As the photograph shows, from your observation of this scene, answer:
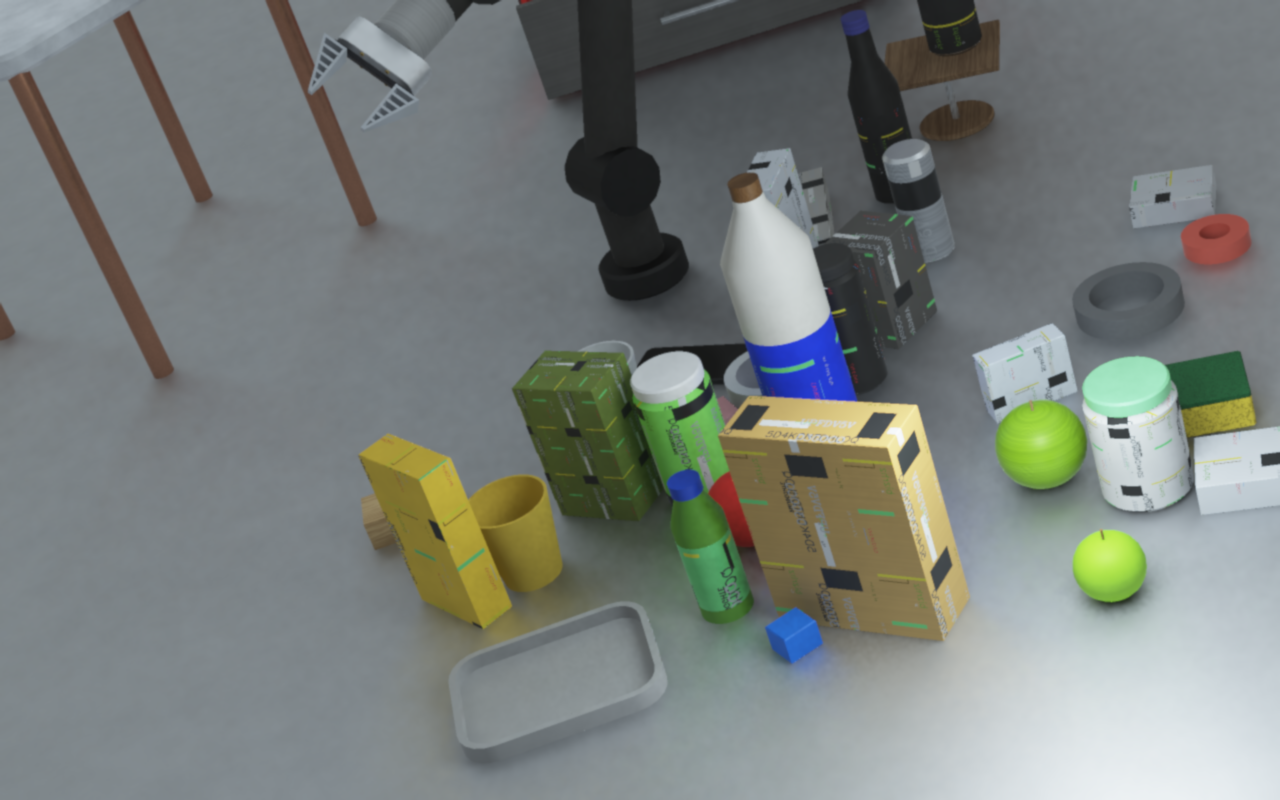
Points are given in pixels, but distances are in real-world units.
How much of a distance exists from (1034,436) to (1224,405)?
181 mm

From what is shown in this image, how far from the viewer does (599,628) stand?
6.573 ft

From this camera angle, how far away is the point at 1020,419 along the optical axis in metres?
1.954

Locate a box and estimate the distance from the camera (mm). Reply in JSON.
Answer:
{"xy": [435, 529], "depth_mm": 2010}

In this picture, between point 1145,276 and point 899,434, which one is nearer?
point 899,434

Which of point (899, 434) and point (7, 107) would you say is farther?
point (7, 107)

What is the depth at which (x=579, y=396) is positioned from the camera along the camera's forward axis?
2.071 metres

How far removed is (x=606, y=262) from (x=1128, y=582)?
944 mm

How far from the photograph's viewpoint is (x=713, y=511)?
6.269ft

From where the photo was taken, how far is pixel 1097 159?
2485mm

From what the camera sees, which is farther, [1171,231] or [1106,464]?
[1171,231]

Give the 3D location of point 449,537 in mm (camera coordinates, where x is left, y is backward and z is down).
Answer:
(179, -2010, 129)

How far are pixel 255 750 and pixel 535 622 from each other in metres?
0.288

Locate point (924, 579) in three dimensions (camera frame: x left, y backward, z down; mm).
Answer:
(-240, -1810, 152)

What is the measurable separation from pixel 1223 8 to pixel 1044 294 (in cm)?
66.8

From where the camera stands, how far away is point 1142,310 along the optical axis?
214.3cm

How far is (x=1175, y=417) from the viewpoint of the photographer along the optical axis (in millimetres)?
1870

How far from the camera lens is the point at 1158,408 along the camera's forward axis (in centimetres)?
185.6
